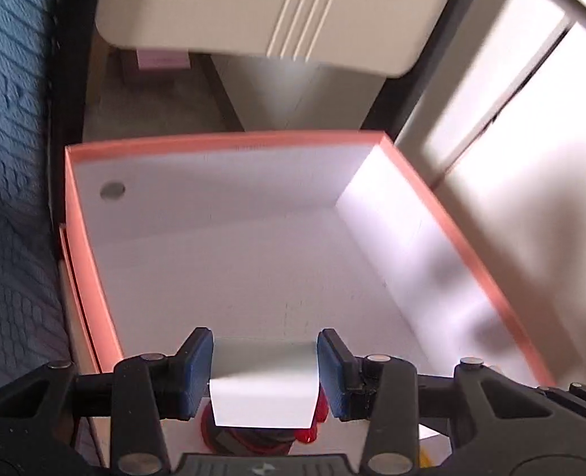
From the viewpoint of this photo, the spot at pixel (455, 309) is 35.1 cm away.
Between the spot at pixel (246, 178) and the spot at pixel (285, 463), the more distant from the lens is the spot at pixel (246, 178).
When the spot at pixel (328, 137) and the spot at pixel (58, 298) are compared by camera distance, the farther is the spot at pixel (328, 137).
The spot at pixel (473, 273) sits 32.9 cm from the camera.
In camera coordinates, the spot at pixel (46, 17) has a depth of 19.2 cm.
